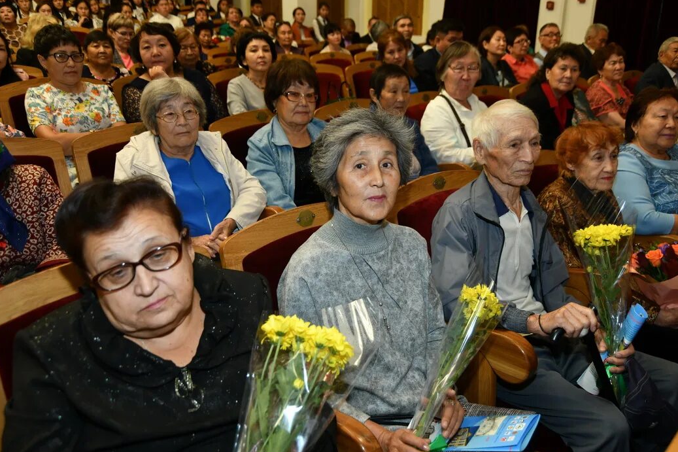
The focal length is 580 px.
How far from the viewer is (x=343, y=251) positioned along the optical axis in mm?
1714

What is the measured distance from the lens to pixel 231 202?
279cm

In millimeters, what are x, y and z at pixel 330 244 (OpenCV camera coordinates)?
(-25, 54, 1716)

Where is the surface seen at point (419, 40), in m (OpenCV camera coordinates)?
(1.67, -3.86, 12.07)

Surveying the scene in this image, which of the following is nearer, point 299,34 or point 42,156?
point 42,156

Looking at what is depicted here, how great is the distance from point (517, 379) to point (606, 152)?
4.07 ft

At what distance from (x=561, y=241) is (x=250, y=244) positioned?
1334 mm

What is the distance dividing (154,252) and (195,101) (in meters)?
1.55

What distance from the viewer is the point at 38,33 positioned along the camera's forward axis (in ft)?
11.5

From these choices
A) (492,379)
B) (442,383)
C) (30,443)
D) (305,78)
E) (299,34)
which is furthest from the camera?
(299,34)

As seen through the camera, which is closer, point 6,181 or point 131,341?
point 131,341

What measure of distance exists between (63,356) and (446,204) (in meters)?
1.37

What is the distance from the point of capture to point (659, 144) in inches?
115

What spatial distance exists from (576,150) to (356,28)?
38.5 feet

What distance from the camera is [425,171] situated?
337 cm

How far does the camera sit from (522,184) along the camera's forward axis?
2.15 m

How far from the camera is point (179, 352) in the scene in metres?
1.38

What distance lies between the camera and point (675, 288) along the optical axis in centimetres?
211

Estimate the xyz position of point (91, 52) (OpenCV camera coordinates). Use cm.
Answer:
(-204, -143, 481)

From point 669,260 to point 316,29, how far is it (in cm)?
1073

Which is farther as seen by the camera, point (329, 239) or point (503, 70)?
point (503, 70)

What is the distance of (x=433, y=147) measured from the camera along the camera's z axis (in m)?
3.66

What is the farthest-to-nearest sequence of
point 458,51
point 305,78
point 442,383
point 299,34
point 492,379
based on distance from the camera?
point 299,34, point 458,51, point 305,78, point 492,379, point 442,383
